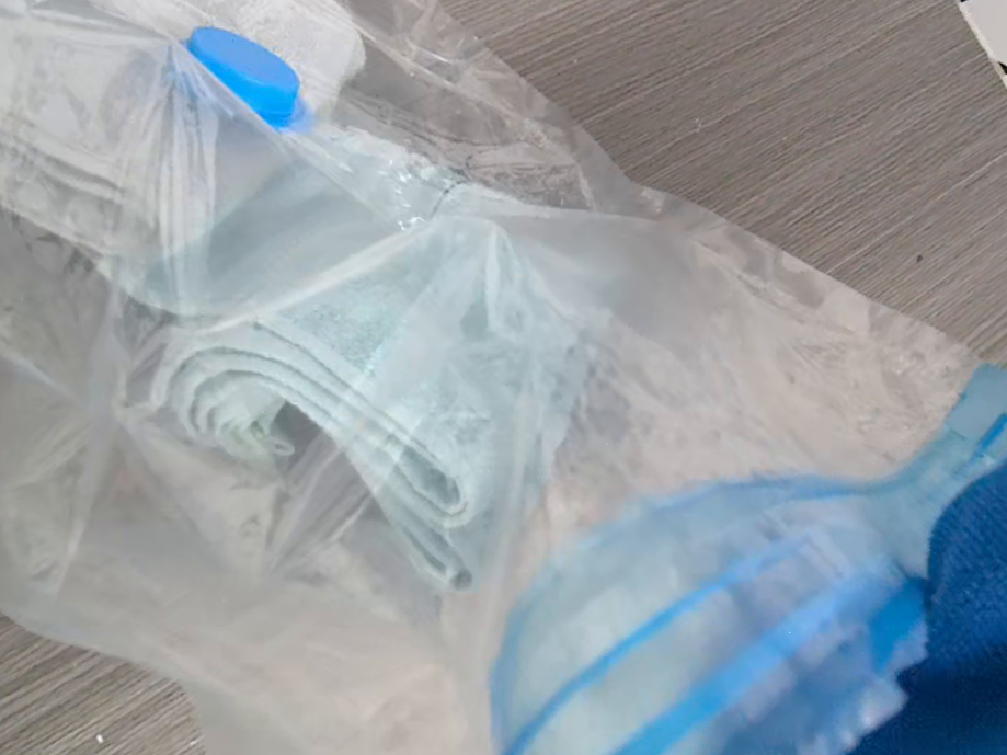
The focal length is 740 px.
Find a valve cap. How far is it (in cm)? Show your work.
Location: (242, 76)
Edges: (203, 27), (300, 114)
Size in pixels = √((300 − 203)² + (114 − 27)²) = 130 px
Real size ≈ 4.5 cm
Distance = focal length × real size / size in pixels = 740 × 4.5 / 130 = 25.6 cm
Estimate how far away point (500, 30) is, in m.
0.38
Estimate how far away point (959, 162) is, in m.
0.45
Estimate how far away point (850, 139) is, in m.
0.43
